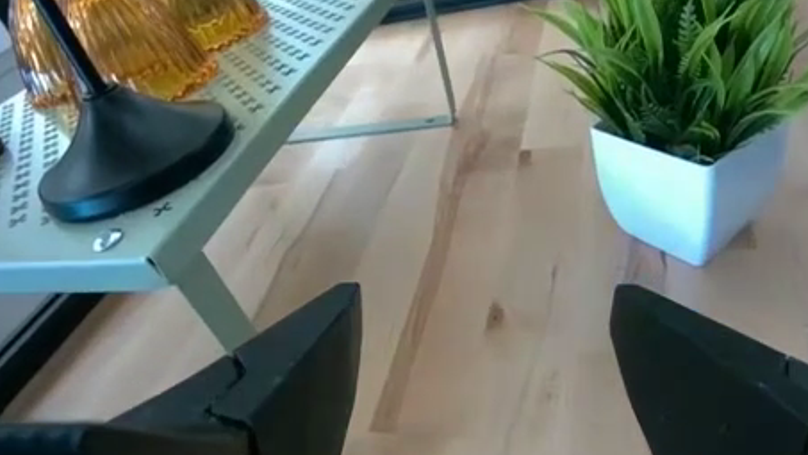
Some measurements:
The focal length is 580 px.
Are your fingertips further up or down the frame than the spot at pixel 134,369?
up
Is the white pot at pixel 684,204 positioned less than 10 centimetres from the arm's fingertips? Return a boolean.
false
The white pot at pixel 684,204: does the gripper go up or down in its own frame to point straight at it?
down
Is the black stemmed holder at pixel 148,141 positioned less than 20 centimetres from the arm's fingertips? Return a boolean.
true
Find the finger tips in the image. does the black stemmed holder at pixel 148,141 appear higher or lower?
higher
